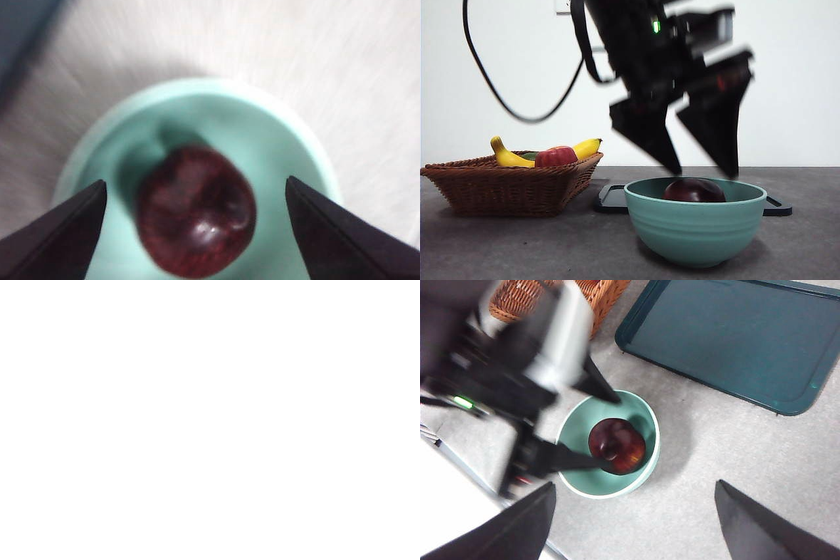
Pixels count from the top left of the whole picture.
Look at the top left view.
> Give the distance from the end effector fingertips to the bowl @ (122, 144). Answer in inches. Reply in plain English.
Something like 2.7 in.
